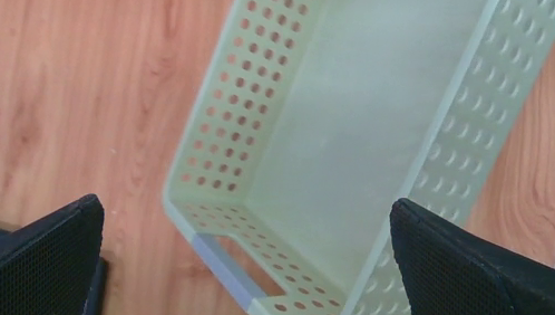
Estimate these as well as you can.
Compare the depth of the spot at pixel (479,99) and the spot at pixel (424,105). Which is farther? Use a full sentence. As for the spot at pixel (479,99) and the spot at pixel (424,105), the farther away is the spot at pixel (424,105).
Compare the depth of the spot at pixel (310,283) and the spot at pixel (431,240). Which is farther? Use a full sentence. As for the spot at pixel (310,283) and the spot at pixel (431,240), the farther away is the spot at pixel (310,283).
Compare the depth of the spot at pixel (153,134) and the spot at pixel (505,211). Which is farther? Use a full sentence. As for the spot at pixel (153,134) and the spot at pixel (505,211), the farther away is the spot at pixel (153,134).
